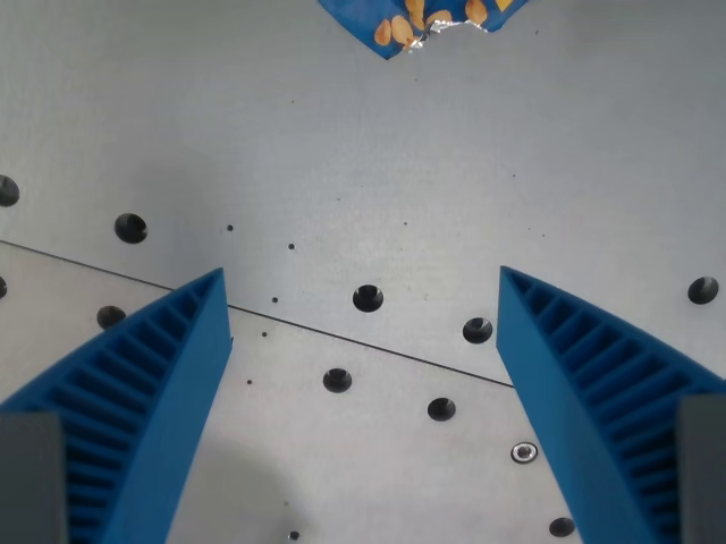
Operator: What's the camera's distance to the surface at (332, 197)?
Robot: 37.9 centimeters.
Operator: How far into the scene is the surface at (307, 436), counting from the camera?
Robot: 44.8 centimeters.
Operator: Find the difference in distance from the camera, the grey metal table at pixel (376, 147) versus the blue bag at pixel (413, 23).
Robot: 5.5 centimeters.
Operator: Which of these two is further from the camera: the surface at (513, 523), the surface at (141, 277)?
Robot: The surface at (513, 523).
Operator: Could you estimate how far the surface at (605, 172) is from the camera?
Robot: 37.2 centimeters.
Operator: What's the distance to the surface at (67, 137) from the camera position?
Robot: 36.4 centimeters.
Operator: Estimate how far the blue bag at pixel (413, 23) lies from the grey metal table at pixel (376, 147) in the physical scene.
Robot: 7.3 centimeters.
